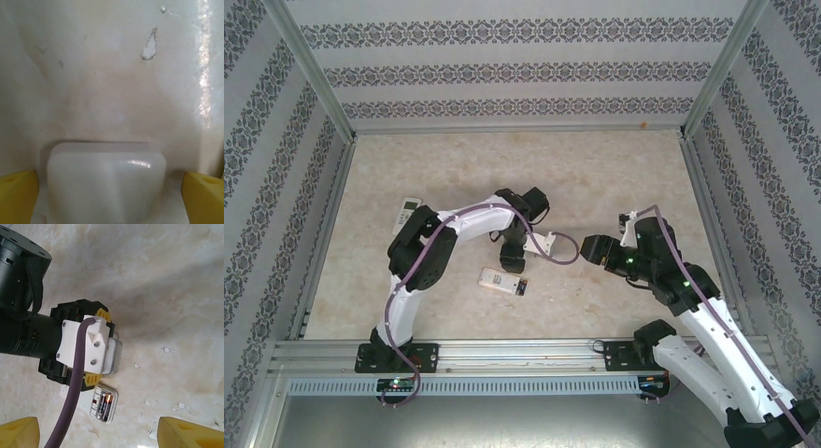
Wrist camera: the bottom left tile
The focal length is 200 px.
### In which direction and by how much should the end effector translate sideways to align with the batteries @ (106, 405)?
14 mm to the right

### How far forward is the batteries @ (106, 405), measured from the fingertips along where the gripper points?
Approx. 180 mm

